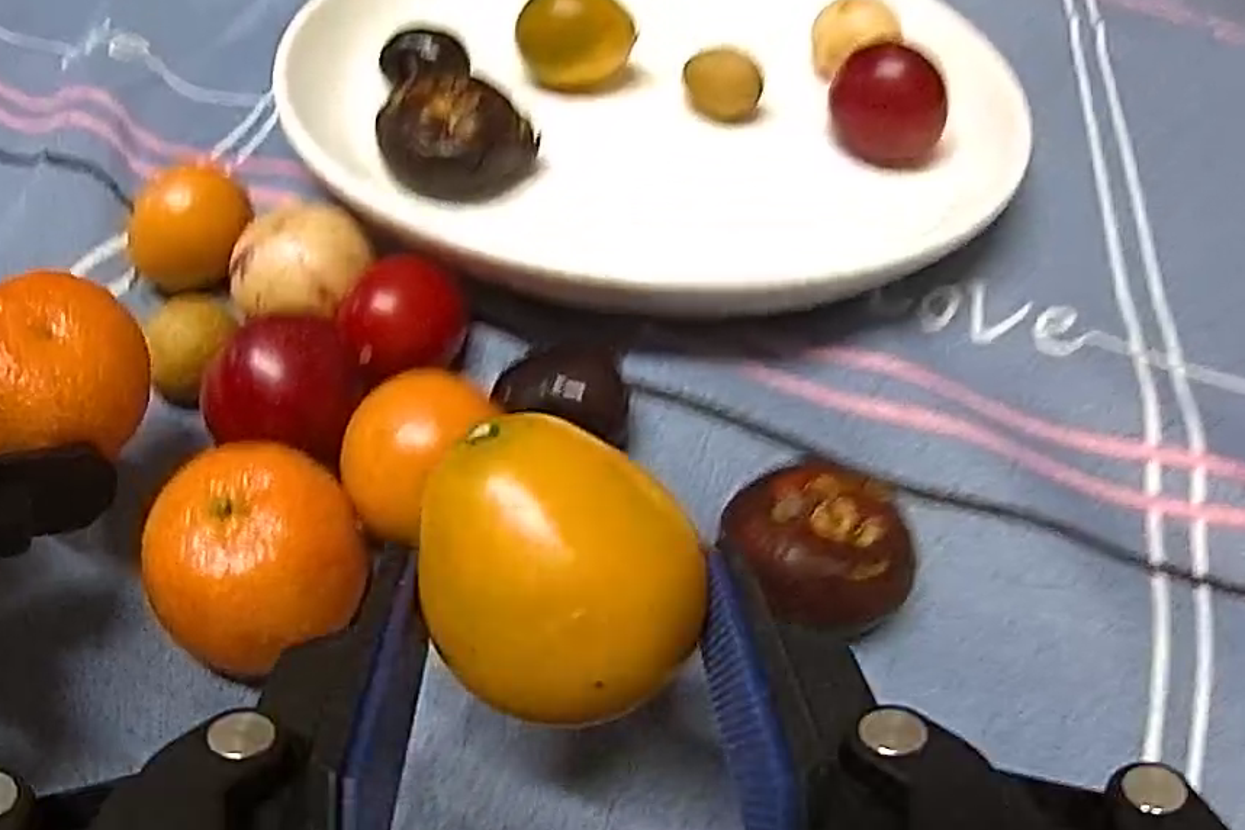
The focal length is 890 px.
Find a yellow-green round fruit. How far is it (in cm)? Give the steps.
Pixel: (578, 37)
Edge pixels: (515, 37), (636, 37)
Apparent span = 636 - 515 = 121 px
Real span ~ 4.2 cm
Depth = focal length * real span / apparent span = 890 * 4.2 / 121 = 30.9 cm
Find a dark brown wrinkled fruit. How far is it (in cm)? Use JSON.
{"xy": [819, 534], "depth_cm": 17.0}
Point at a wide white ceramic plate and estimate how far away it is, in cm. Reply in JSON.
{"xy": [650, 206], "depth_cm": 26.8}
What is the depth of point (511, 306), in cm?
23.7
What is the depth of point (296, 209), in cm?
23.1
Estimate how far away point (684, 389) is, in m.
0.217
